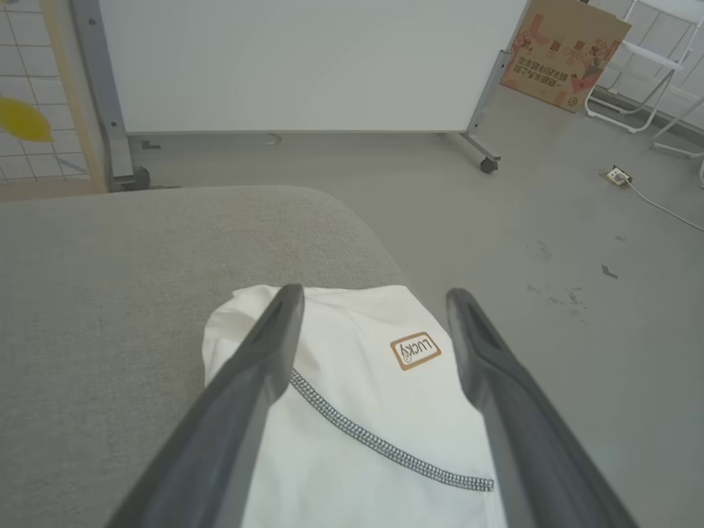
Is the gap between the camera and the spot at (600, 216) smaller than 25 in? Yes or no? No.
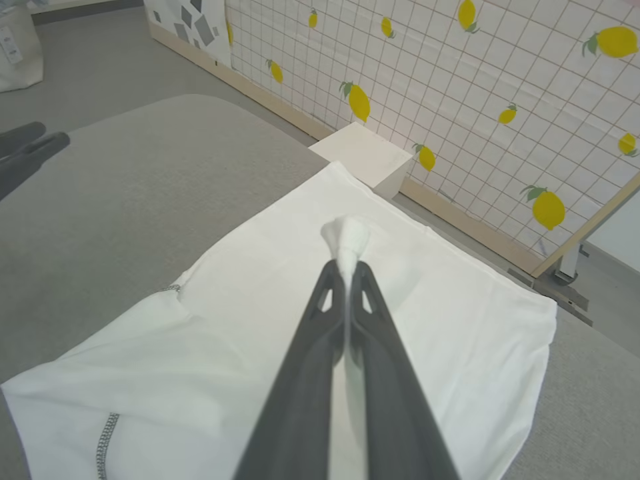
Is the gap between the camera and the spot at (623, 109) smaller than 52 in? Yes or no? Yes.
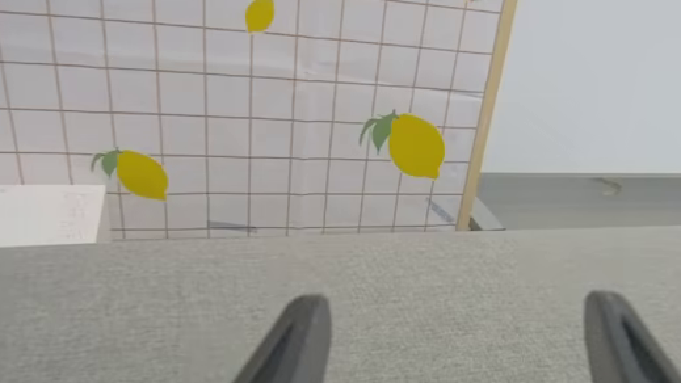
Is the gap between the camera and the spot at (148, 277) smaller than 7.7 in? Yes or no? No.
